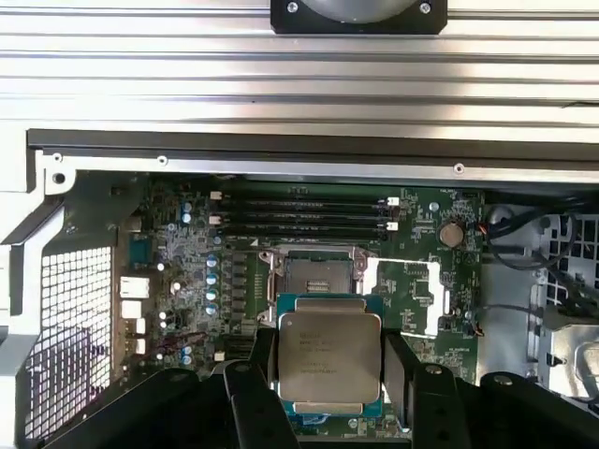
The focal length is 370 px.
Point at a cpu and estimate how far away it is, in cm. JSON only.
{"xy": [329, 357], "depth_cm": 15.5}
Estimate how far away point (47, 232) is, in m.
0.191
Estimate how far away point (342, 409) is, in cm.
15.6
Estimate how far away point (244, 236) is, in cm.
32.1
